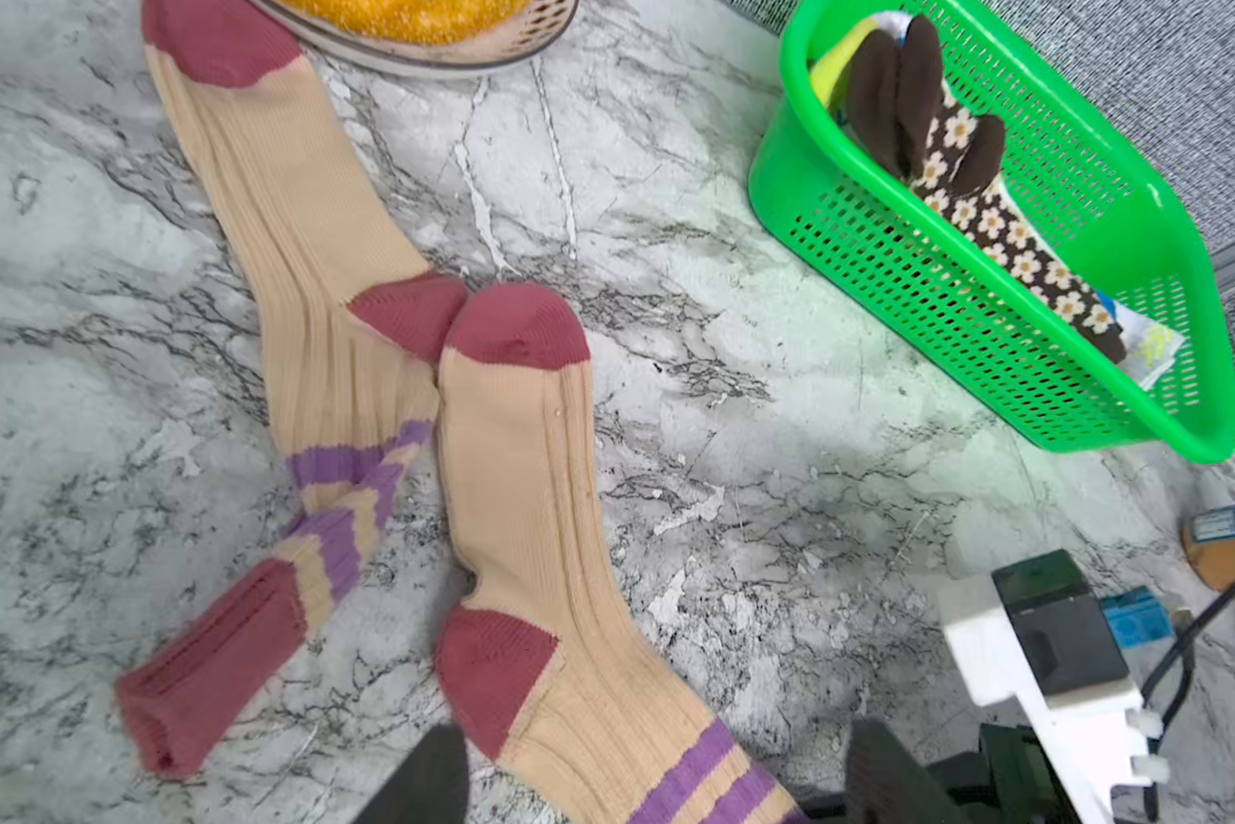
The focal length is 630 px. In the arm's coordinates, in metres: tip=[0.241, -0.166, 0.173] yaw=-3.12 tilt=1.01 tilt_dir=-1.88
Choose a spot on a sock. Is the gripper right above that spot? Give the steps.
Sock: at (566, 699)
Spot straight below the gripper: (433, 738)
Offset right in the image ≈ 0.046 m
Offset up in the image ≈ 0.012 m
Image right, in the arm's axes = (cos(yaw), sin(yaw)) = (cos(-3.12), sin(-3.12)) = (-1.000, -0.022)
Image up, in the arm's axes = (-sin(yaw), cos(yaw)) = (0.022, -1.000)
Move = offset right * image right + offset up * image up = 0.046 * (-1.000, -0.022) + 0.012 * (0.022, -1.000) = (-0.046, -0.013) m
Goal = tip + move = (0.241, -0.166) + (-0.046, -0.013) = (0.195, -0.179) m
Distance to move = sqrt((-0.046)^2 + (-0.013)^2) = 0.048 m
Lined up (within 0.02 m)? 0.048 >= 0.02, so no
